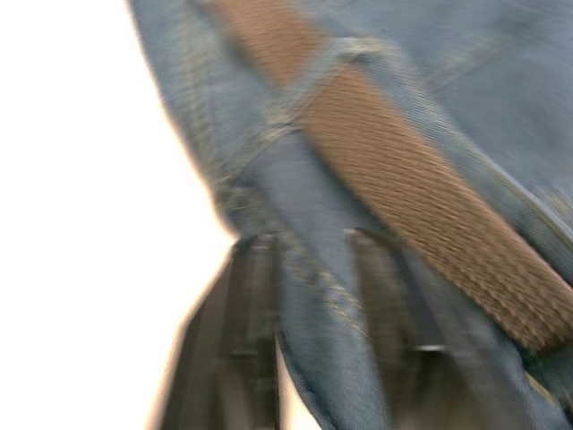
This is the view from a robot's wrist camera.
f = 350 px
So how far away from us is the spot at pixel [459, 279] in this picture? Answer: 11.1 cm
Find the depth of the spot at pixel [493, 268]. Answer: 10.8 cm
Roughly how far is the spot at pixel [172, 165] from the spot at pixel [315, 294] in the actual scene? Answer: 8.7 cm
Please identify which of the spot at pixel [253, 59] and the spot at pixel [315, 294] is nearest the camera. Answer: the spot at pixel [315, 294]
